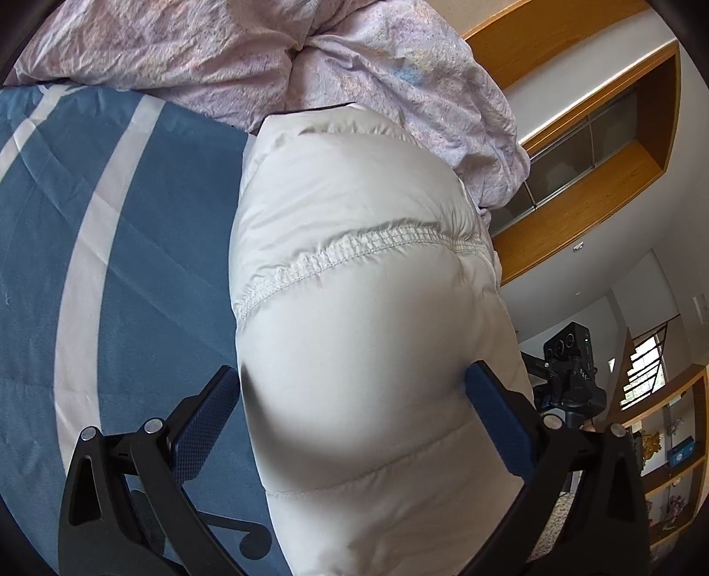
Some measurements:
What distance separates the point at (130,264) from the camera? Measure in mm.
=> It's 127 mm away.
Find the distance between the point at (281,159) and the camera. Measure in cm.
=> Depth: 13.2 cm.
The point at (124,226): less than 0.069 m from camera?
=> No
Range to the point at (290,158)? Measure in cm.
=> The camera is 13.0 cm from the point at (290,158).
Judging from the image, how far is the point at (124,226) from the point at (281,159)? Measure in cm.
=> ~11.8 cm
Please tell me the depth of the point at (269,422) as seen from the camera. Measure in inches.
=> Roughly 3.7 in from the viewpoint.
